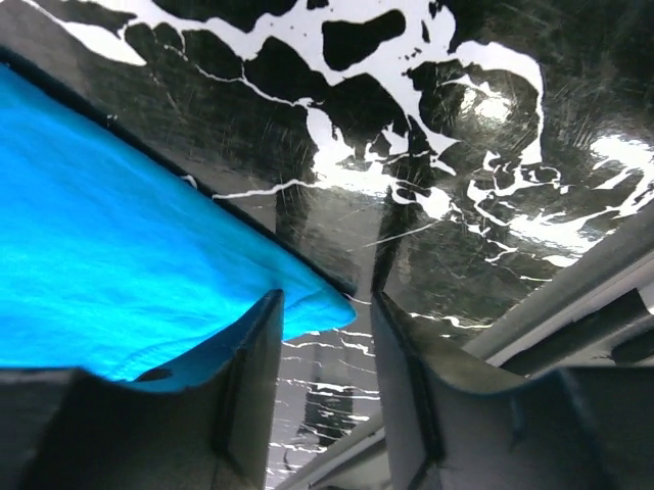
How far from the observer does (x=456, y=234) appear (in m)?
0.123

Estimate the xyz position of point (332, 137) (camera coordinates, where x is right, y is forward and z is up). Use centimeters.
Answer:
(0.0, 10.0, 2.8)

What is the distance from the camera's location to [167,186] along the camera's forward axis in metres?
0.115

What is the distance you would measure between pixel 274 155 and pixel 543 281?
10.0 cm

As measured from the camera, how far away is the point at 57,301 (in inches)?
6.59

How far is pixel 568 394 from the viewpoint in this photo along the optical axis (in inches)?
1.31

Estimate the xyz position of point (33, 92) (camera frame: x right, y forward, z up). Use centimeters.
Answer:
(-7.2, 9.6, 3.8)

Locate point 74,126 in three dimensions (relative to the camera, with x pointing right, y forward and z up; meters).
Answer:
(-0.066, 0.102, 0.032)

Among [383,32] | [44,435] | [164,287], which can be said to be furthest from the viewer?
[164,287]

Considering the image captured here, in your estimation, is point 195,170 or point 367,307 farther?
point 367,307

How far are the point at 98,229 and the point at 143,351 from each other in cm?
9.6

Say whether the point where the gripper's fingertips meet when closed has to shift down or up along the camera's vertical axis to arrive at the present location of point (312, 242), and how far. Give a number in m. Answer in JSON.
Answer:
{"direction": "up", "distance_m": 0.022}

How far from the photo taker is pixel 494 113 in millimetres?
91

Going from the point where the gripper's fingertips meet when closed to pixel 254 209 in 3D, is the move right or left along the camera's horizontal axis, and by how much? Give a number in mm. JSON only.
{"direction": "left", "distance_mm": 22}

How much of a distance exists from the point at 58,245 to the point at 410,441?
0.131 m

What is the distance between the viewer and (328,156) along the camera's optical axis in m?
0.105

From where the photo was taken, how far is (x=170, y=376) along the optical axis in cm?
7.5

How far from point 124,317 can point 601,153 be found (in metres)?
0.184

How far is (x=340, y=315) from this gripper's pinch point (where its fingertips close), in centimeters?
1.5

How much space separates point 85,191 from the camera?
4.61 inches

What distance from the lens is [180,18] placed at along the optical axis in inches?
3.20

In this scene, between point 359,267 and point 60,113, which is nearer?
point 60,113

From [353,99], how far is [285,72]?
0.053 ft

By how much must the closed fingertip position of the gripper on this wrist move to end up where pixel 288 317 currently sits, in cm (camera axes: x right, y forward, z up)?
(-1.5, 1.3, -0.8)

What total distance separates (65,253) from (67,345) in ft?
0.278

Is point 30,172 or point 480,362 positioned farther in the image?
point 30,172

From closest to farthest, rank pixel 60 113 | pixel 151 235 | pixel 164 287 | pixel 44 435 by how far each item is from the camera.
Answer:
1. pixel 44 435
2. pixel 60 113
3. pixel 151 235
4. pixel 164 287
